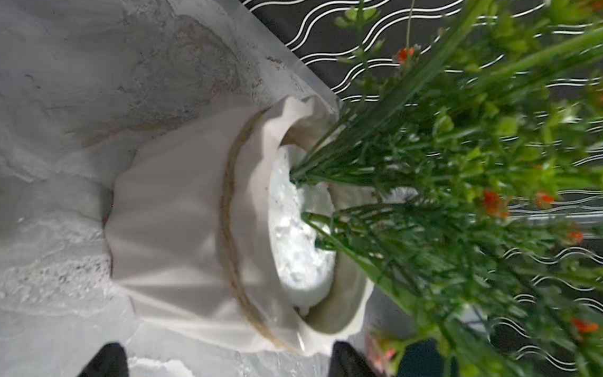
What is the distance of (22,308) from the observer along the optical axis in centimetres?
10.8

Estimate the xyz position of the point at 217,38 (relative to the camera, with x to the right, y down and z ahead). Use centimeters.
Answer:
(-5.2, -8.6, 20.7)

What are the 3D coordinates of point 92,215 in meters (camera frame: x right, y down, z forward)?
(-0.085, 0.010, 0.132)

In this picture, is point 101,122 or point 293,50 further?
point 293,50

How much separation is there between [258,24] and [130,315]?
196mm

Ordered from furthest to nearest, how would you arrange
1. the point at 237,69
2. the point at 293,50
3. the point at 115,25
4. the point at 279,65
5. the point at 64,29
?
the point at 293,50 > the point at 279,65 > the point at 237,69 > the point at 115,25 > the point at 64,29

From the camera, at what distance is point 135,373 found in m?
0.143

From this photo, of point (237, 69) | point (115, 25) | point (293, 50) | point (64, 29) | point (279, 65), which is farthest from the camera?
point (293, 50)

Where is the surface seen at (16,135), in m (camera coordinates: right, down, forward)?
(-0.103, -0.017, 0.109)

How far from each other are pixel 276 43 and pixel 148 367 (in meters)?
0.217

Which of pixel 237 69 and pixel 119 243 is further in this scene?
pixel 237 69

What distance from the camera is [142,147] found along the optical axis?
0.152 m

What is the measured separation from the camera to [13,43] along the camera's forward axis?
111mm

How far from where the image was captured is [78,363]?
0.123 m

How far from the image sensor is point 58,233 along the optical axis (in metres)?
0.120

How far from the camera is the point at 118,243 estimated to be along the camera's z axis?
0.133 meters

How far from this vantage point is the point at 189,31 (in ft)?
0.617

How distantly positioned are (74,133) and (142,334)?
0.086m

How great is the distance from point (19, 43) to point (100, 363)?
112mm

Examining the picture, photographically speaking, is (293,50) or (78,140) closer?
(78,140)

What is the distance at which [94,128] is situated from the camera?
0.443 feet

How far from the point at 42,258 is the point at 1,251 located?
0.013 metres
